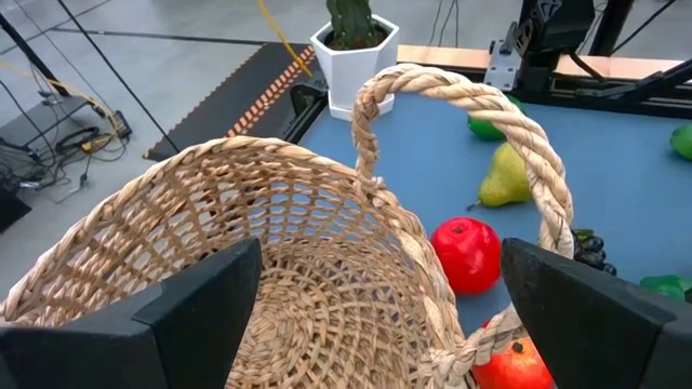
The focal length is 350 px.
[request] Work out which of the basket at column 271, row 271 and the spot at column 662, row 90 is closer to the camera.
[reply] The basket at column 271, row 271 is nearer the lens.
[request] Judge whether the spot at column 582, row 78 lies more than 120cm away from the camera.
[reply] No.
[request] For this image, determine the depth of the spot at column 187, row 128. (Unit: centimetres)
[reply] Around 224.0cm.
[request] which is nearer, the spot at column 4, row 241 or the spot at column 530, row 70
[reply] The spot at column 530, row 70 is closer to the camera.
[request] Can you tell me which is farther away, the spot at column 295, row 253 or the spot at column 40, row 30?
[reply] The more distant is the spot at column 40, row 30.
